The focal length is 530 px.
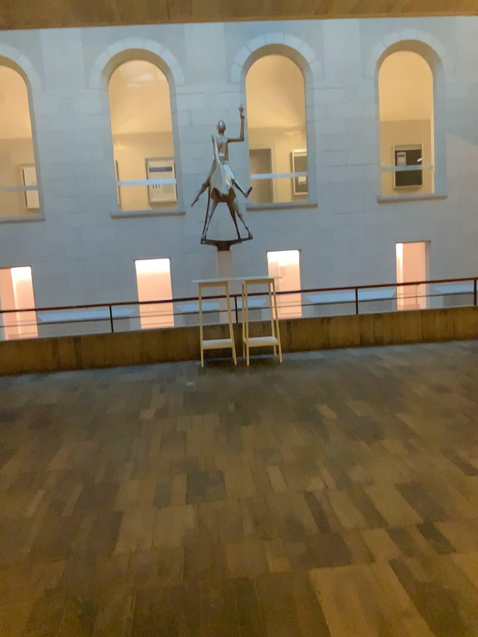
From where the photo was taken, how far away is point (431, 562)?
101 inches

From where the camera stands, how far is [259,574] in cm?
255

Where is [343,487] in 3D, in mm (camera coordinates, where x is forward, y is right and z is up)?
(3389, 676, -1129)

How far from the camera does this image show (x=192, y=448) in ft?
13.9

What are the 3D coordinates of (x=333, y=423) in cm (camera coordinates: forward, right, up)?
(458, 83, -97)

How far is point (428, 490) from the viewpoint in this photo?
330 centimetres

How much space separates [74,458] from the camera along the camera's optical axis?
4.16 meters

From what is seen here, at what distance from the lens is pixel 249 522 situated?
3.03m

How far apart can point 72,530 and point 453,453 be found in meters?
2.64

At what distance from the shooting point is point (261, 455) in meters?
3.98

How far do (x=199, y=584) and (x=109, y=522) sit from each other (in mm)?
858

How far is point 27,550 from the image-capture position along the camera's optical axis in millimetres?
2887

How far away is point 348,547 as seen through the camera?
273cm

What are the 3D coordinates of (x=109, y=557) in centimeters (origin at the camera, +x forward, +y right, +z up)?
(276, -67, -128)

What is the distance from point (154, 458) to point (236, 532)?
131 centimetres
